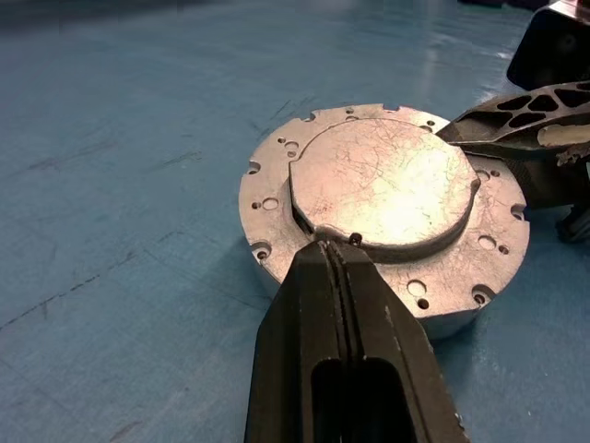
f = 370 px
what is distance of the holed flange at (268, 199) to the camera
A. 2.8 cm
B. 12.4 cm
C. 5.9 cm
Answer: B.
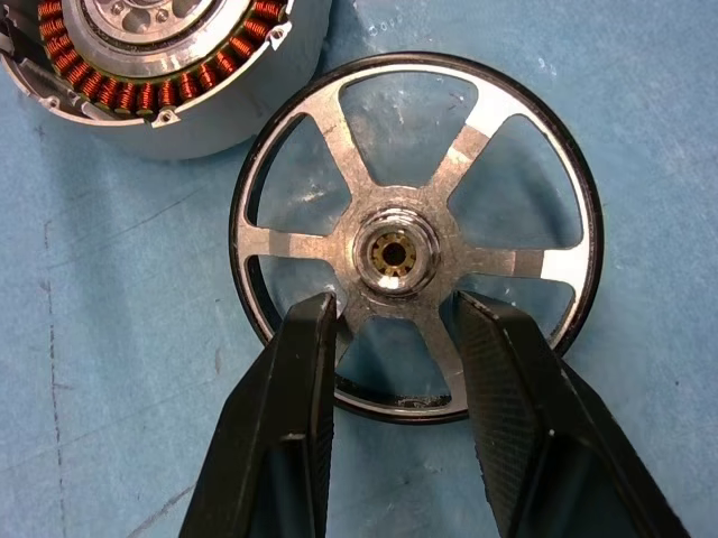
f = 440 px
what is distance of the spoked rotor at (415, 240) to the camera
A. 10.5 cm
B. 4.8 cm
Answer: A.
